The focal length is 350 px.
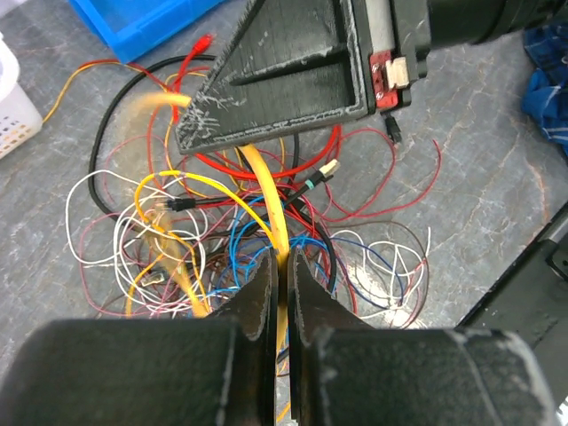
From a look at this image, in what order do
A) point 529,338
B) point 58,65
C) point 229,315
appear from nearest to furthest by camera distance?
1. point 229,315
2. point 529,338
3. point 58,65

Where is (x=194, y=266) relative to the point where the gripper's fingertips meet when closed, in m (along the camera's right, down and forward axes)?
(-0.101, 0.038, 0.228)

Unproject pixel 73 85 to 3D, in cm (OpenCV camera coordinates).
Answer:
(-28.3, -16.9, 45.2)

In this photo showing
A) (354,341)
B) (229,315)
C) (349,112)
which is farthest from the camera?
(349,112)

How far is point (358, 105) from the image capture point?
0.13 metres

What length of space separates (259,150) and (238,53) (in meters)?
0.29

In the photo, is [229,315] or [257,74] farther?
[257,74]

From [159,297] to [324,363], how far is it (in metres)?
0.39

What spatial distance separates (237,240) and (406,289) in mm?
194

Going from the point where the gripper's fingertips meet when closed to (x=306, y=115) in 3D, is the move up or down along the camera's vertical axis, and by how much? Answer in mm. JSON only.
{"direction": "up", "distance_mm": 58}

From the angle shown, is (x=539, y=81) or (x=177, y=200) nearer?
(x=177, y=200)

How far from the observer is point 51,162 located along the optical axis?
0.42 m

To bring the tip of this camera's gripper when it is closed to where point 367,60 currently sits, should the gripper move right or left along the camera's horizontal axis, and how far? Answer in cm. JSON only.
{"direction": "right", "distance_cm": 3.0}

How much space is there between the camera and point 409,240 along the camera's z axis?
40.2 centimetres

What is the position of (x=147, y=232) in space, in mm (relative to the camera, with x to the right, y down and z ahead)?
(-162, 20, 397)

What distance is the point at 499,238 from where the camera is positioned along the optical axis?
40.4 cm

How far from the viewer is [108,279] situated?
0.39 meters

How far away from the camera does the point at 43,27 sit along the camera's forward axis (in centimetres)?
47.6

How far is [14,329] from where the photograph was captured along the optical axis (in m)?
0.37

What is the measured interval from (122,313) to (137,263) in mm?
56

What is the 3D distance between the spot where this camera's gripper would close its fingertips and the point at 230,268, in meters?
0.24

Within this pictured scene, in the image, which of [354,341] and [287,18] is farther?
[287,18]

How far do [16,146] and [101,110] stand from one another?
4.21 inches

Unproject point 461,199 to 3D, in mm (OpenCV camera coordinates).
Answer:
(207, -18, 416)

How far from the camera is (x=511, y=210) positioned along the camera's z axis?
1.353 feet

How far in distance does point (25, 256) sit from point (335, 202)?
0.36 m

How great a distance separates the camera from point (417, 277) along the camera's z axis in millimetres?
391
